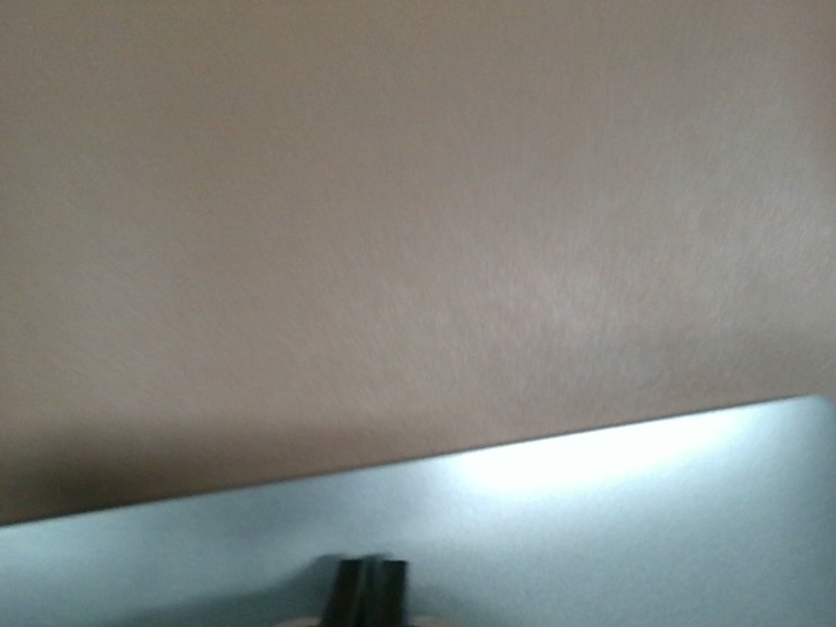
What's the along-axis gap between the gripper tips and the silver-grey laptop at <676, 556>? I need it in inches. 0.9 in
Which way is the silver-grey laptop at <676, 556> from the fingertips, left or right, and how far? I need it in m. right: 0.095 m
